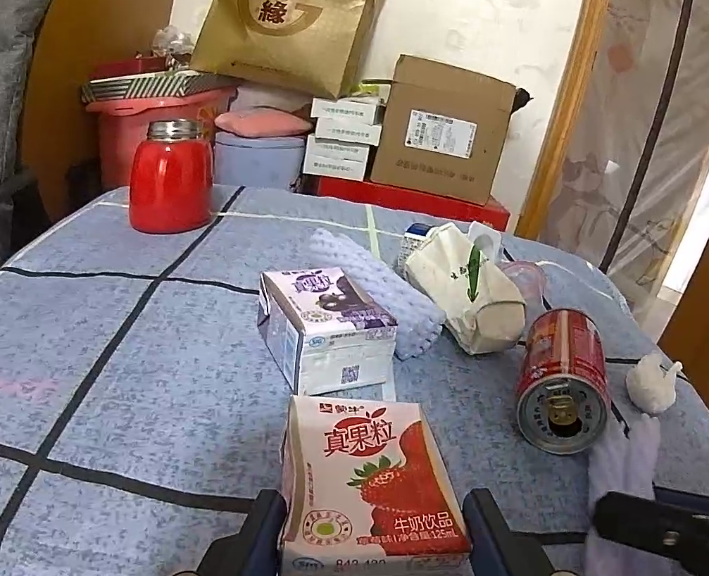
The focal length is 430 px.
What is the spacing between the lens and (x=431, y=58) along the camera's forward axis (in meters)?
0.891

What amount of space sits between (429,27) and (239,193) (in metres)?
0.686

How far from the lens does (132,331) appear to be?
230 millimetres

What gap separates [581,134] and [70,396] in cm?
139.9

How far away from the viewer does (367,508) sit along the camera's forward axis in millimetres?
106

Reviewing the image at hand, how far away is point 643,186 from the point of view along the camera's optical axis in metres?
1.195

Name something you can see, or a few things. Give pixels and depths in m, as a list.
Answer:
- red can [562, 379]: 0.185 m
- strawberry milk carton [375, 499]: 0.109 m
- folded white paper bag [470, 295]: 0.268 m
- red jar [171, 179]: 0.358 m
- purple milk carton [326, 337]: 0.195 m
- crumpled white tissue [653, 383]: 0.238 m

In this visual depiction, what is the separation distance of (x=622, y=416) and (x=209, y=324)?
0.880 feet

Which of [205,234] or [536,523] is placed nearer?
[536,523]

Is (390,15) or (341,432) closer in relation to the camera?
(341,432)

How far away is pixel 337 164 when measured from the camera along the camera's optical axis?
827mm

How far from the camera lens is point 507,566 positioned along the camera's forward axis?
7.1cm

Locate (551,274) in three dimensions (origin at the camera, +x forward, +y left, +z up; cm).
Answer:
(42.5, -20.6, 2.1)

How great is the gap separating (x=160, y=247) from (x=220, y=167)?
54.6cm

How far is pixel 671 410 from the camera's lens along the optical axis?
24.7 centimetres

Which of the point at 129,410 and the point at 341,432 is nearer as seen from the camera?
the point at 341,432

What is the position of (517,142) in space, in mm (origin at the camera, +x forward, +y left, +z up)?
(951, -378, 366)

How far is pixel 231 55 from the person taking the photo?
710mm
